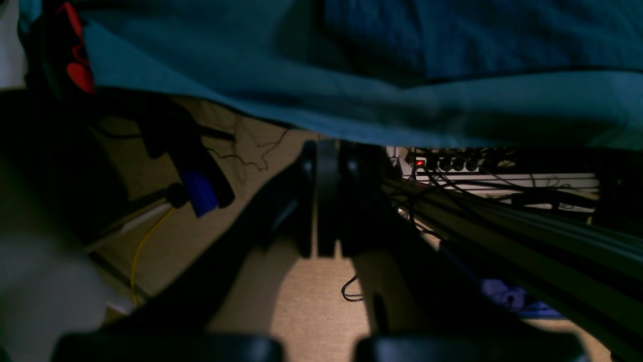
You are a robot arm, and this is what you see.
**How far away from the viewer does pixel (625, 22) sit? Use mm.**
It's 168 mm away.

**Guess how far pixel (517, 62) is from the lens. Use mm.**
I'd estimate 173 mm.

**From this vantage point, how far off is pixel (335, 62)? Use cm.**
Looks like 17.9 cm.

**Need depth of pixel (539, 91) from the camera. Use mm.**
175 mm, roughly.

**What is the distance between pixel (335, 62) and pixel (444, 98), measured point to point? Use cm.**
I get 7.5 cm.

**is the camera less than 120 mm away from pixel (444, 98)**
nope

